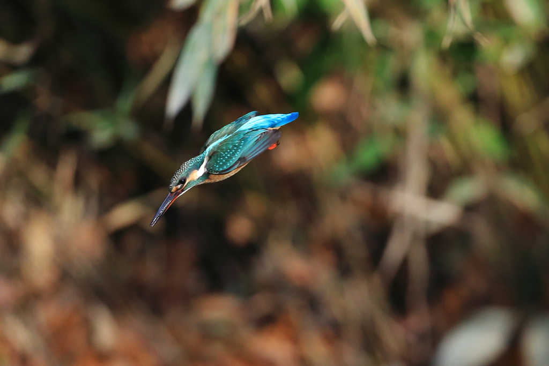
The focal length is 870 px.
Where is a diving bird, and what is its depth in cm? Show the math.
Pixel: (226, 153)
Edge pixels: (150, 223), (296, 112)
Apparent size = √((296 - 150)² + (223 - 112)²) = 183 px
Real size ≈ 14.3 cm
Distance from the camera = focal length · real size / apparent size = 870 · 14.3 / 183 = 68.0 cm
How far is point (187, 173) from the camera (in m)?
0.689
